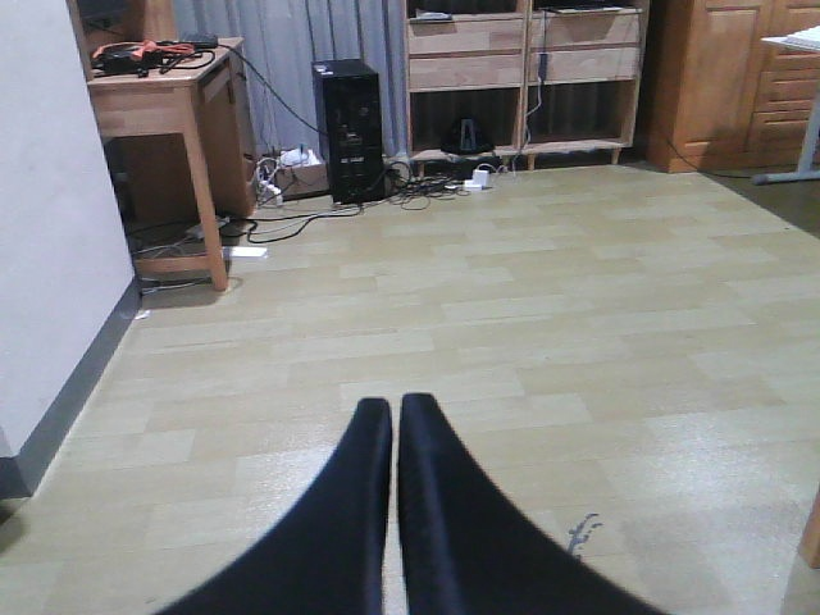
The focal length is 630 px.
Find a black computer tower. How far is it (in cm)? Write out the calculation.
Position in the image: (346, 83)
Edges: (344, 59), (354, 201)
Size in the image = √((354 - 344)² + (201 - 59)²) = 142 px
Actual size ≈ 67.2 cm
Distance = focal length × actual size / size in the image = 630 × 67.2 / 142 = 298.1 cm
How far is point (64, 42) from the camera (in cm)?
171.3
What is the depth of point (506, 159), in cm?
334.8
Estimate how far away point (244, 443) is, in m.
1.497
